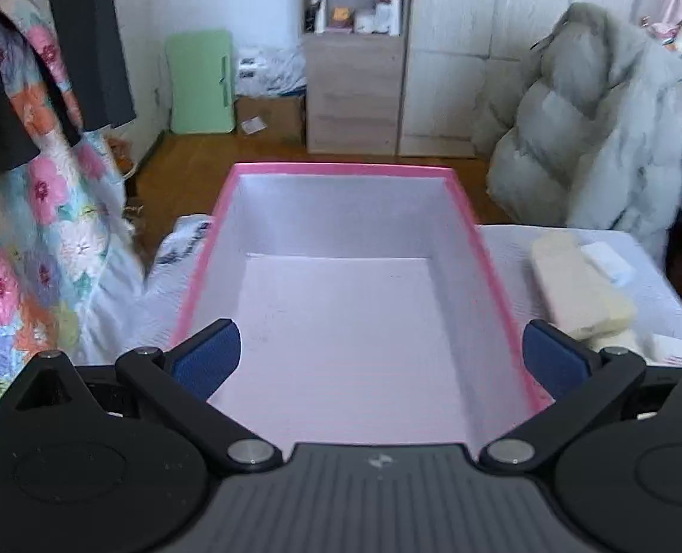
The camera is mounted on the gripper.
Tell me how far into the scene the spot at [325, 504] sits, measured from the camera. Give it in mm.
Close to 50 millimeters.
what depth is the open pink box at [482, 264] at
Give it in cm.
About 30.7 centimeters.
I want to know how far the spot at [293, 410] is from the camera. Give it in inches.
Close to 13.0 inches.
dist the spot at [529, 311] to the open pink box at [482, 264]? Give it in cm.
About 13.8 centimeters.
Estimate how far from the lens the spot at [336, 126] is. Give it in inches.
Maybe 81.7 inches.
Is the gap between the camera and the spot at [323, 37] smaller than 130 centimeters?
no
